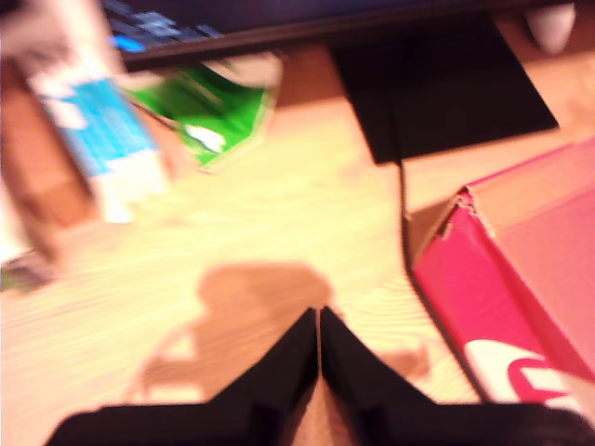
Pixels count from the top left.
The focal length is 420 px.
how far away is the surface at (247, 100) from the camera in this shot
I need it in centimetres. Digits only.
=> 40.9
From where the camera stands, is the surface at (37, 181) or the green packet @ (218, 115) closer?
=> surface at (37, 181)
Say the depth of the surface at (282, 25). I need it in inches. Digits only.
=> 11.1
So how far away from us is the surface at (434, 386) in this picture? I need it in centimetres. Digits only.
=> 30.5
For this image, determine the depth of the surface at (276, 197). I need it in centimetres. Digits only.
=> 38.1
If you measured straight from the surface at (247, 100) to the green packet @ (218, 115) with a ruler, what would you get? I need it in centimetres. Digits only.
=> 3.1
